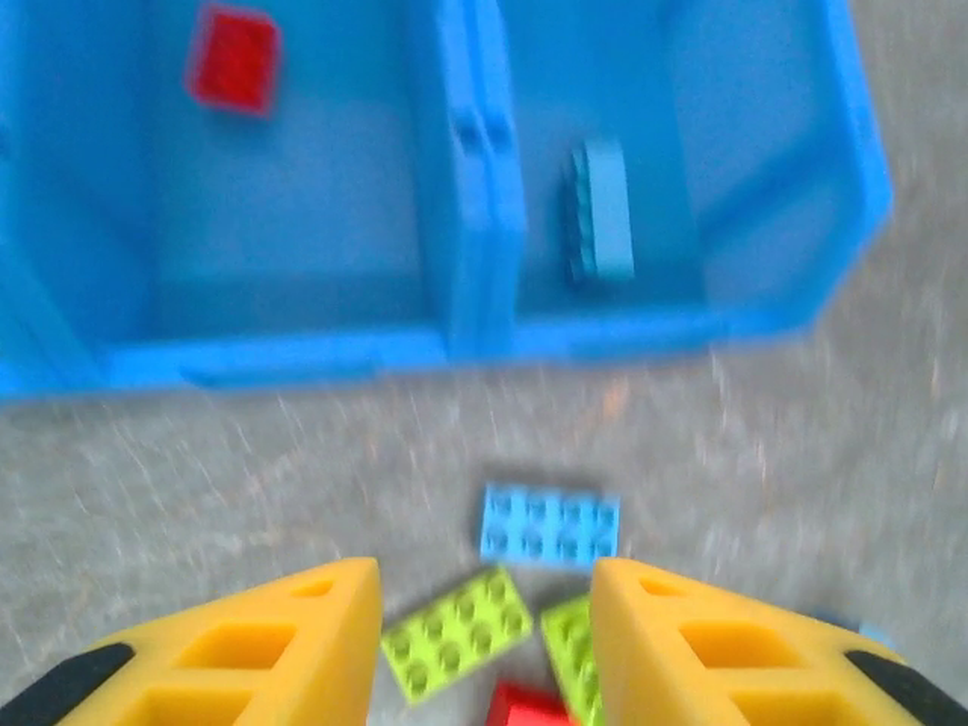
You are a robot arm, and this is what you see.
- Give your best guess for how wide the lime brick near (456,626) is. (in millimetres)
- Somewhere near 34 millimetres.
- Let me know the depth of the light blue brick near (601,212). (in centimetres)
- It's about 28.4 centimetres away.
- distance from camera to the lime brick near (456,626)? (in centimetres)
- I'd say 26.5 centimetres.
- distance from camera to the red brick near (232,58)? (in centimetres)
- Close to 27.9 centimetres.
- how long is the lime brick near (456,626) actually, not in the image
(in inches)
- I'd put the lime brick near (456,626) at 2.6 inches.
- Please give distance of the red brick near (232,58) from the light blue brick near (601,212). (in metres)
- 0.190 metres or so.
